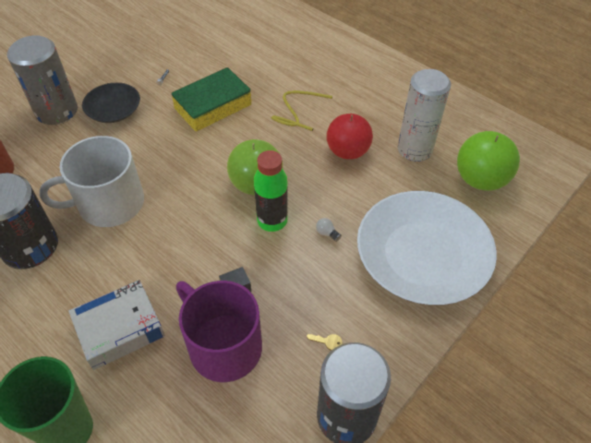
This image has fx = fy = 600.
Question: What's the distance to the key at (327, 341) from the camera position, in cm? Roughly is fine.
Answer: ~70 cm

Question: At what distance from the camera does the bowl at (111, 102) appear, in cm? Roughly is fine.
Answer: ~95 cm

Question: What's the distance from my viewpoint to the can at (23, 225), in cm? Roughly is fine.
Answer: ~71 cm

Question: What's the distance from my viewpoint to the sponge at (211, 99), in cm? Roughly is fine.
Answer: ~91 cm

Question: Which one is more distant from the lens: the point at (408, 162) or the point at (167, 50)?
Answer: the point at (167, 50)

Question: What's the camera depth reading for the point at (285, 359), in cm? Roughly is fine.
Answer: ~69 cm

